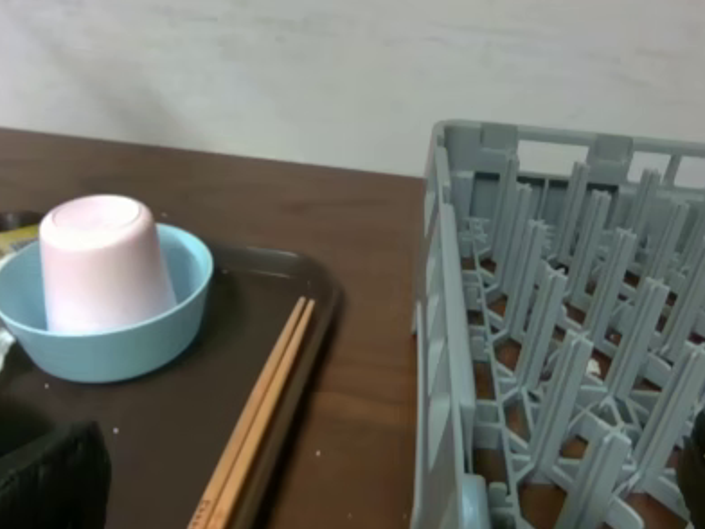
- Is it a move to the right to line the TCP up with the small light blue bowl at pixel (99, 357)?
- No
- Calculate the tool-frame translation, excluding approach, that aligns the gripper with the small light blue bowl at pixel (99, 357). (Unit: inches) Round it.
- In the end effector's frame, pointing the fingers straight at the small light blue bowl at pixel (99, 357) calls for a shift of 6 in to the left and 4 in down.
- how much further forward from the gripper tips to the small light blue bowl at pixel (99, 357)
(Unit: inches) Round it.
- The forward distance from the fingertips along the gripper's pointing direction to the small light blue bowl at pixel (99, 357) is 7 in.
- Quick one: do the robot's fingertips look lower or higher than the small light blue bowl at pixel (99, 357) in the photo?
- In the photo, the robot's fingertips appear lower than the small light blue bowl at pixel (99, 357).
